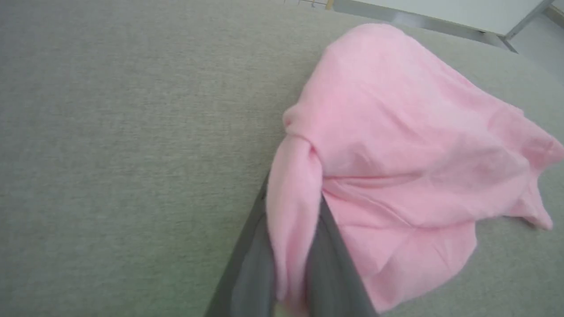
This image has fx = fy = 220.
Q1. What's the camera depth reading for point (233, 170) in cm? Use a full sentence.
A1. Measured from the camera, point (233, 170) is 14 cm away.

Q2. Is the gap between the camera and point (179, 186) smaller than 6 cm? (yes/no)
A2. No.

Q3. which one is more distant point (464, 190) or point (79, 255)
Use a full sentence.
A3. Between point (464, 190) and point (79, 255), the one lying at greater depth is point (464, 190).

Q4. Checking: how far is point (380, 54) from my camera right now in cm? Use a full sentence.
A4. Looking through the camera, point (380, 54) is about 16 cm away.

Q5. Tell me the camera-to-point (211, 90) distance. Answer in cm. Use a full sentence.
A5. From the lens, point (211, 90) is about 16 cm away.

